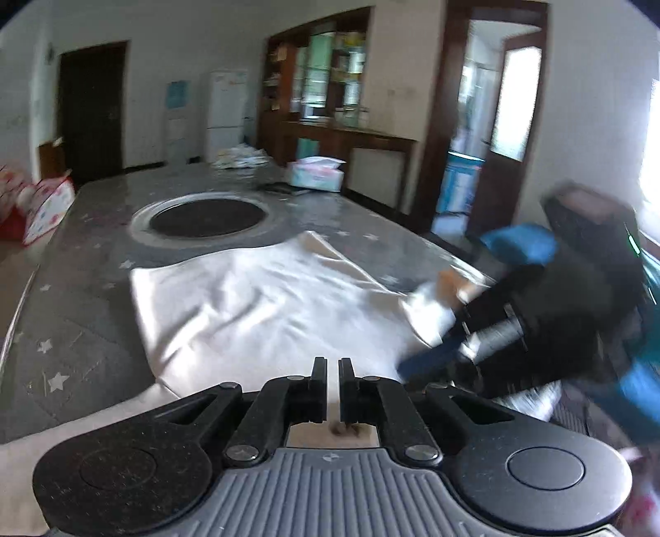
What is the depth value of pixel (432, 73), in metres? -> about 1.809 metres
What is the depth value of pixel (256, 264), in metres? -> about 0.395 metres
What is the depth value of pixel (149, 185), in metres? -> about 0.734 metres
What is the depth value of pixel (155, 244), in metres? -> about 0.434 metres
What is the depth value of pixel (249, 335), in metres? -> about 0.285 metres
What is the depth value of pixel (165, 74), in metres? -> about 2.936 metres
